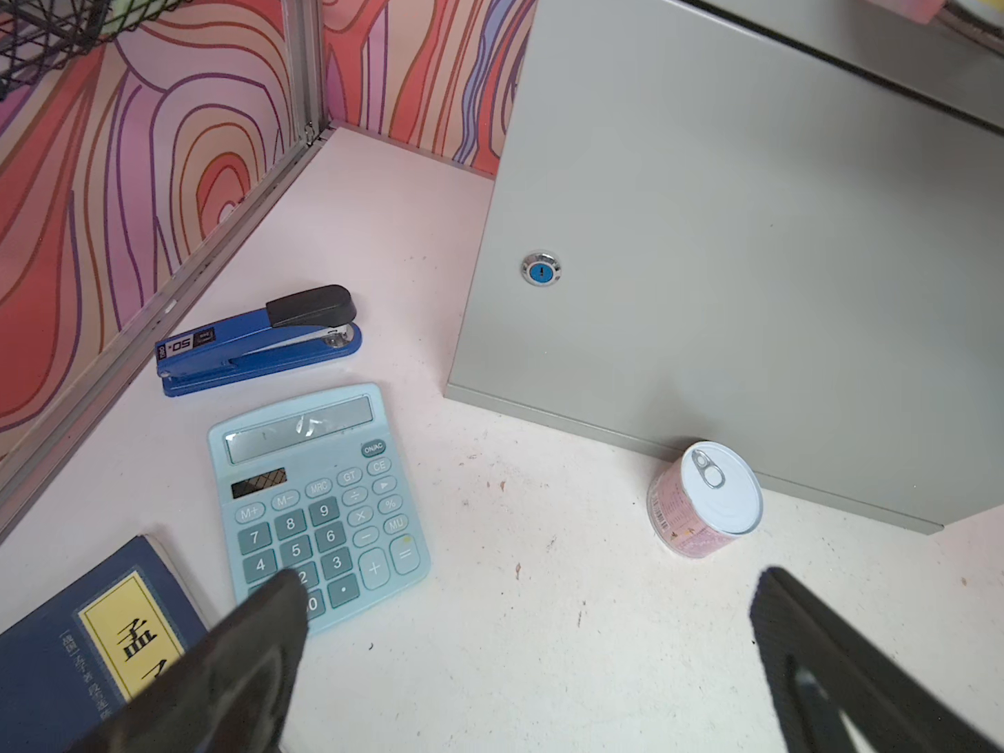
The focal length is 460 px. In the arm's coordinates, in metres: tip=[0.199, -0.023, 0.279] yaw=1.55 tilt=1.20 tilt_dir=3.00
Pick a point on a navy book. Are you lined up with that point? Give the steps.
Navy book: at (6, 672)
Spot straight below the gripper: (394, 714)
Error right in the image ≈ -0.206 m
Error up in the image ≈ 0.015 m
Image right, in the arm's axes = (cos(yaw), sin(yaw)) = (cos(1.55), sin(1.55)) = (0.021, 1.000)
Image up, in the arm's axes = (-sin(yaw), cos(yaw)) = (-1.000, 0.021)
Move = error right × image right + error up × image up = -0.206 × (0.021, 1.000) + 0.015 × (-1.000, 0.021) = (-0.019, -0.206) m
Goal = tip + move = (0.199, -0.023) + (-0.019, -0.206) = (0.180, -0.229) m
Length of the move = √((-0.019)² + (-0.206)²) = 0.207 m
Lined up (within 0.02 m)? 0.207 ≥ 0.02, so no
